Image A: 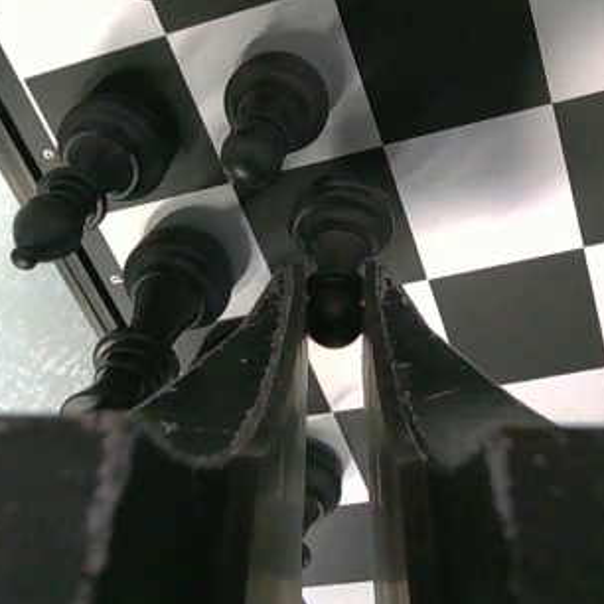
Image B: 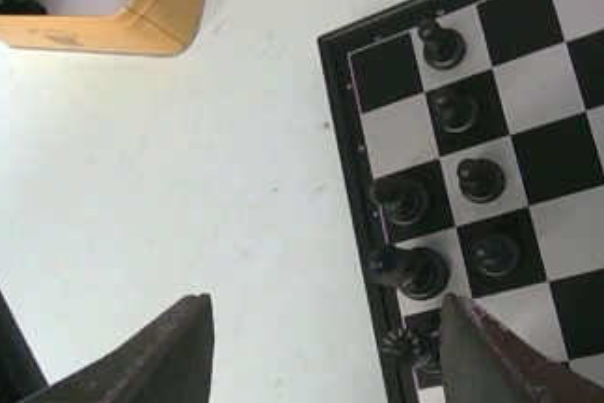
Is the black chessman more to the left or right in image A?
left
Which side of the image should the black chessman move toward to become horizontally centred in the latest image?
left
